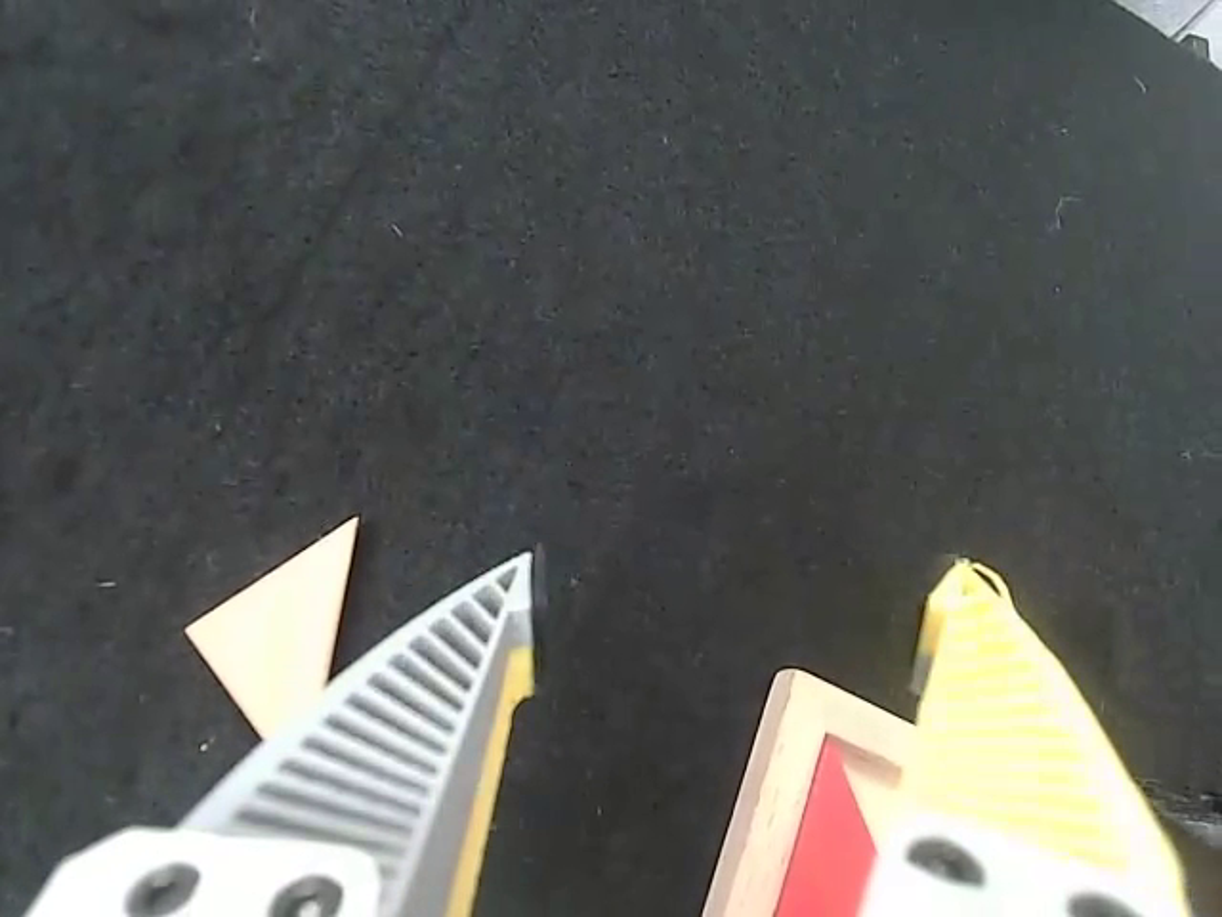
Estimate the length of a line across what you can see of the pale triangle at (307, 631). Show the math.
Physical span ≈ 2.0 cm
Edge pixels: (268, 573), (330, 665)
Apparent span = sqrt((330 - 268)^2 + (665 - 573)^2) = 111 px
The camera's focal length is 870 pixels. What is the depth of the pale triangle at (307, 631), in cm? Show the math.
Distance from the camera = focal length * physical span / apparent span = 870 * 2.0 / 111 = 15.7 cm
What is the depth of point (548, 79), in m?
0.217
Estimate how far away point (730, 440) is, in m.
0.202
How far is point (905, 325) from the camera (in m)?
0.229
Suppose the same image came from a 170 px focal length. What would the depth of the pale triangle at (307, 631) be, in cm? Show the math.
Distance from the camera = focal length * physical span / apparent span = 170 * 2.0 / 111 = 3.1 cm
